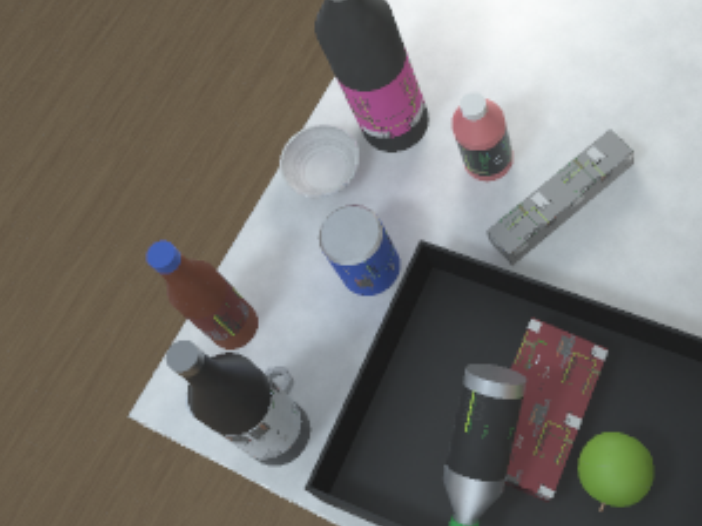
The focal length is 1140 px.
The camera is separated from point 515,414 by 115cm.
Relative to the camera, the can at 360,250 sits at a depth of 128cm.
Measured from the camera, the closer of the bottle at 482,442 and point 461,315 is the bottle at 482,442.
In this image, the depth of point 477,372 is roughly 116cm.
